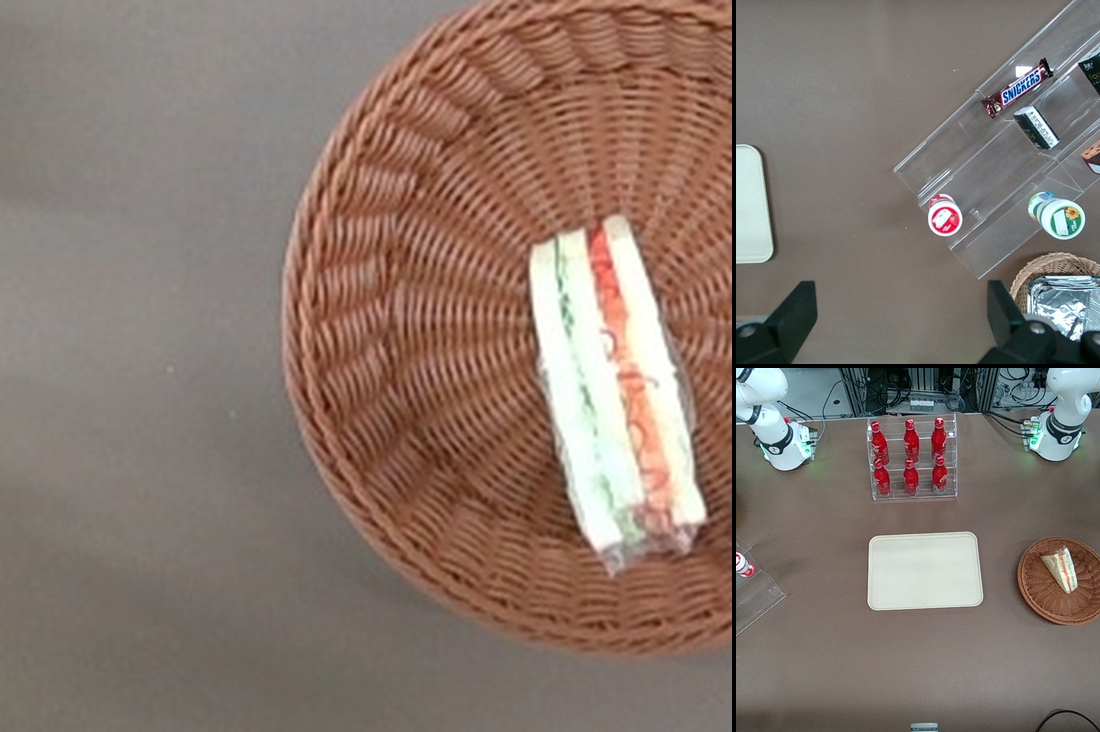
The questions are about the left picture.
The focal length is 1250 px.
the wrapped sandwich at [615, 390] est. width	5.4 cm
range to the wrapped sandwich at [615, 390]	49.8 cm
